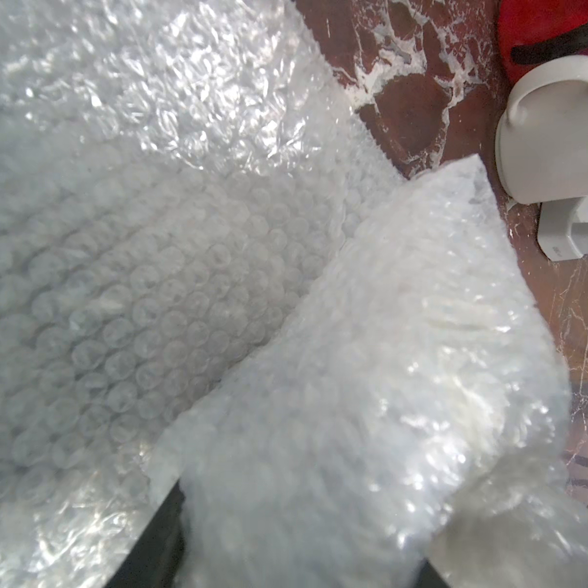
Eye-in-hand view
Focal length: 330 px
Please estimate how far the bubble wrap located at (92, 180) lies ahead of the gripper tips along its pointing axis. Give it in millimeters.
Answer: 49 mm along the approach axis.
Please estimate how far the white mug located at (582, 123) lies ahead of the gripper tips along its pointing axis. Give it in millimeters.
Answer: 182 mm along the approach axis.
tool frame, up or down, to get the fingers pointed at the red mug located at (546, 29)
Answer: For pointing at the red mug located at (546, 29), the required vertical shift in the gripper's own frame is up.
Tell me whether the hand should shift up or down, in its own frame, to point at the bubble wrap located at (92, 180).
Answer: The gripper should go up.
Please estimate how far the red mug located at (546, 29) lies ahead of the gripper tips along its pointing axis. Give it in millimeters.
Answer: 223 mm along the approach axis.
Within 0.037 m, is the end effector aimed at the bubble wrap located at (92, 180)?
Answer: No
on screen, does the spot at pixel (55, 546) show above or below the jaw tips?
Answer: In the photo, the spot at pixel (55, 546) is below the jaw tips.
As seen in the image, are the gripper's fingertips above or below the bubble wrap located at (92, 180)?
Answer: The gripper's fingertips appear below the bubble wrap located at (92, 180) in the image.
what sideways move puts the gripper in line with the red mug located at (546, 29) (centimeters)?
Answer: Probably 19.4 cm to the right.
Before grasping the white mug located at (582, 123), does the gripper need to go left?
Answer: No
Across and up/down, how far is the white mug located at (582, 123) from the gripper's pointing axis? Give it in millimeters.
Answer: The gripper should go 209 mm to the right and 83 mm up.
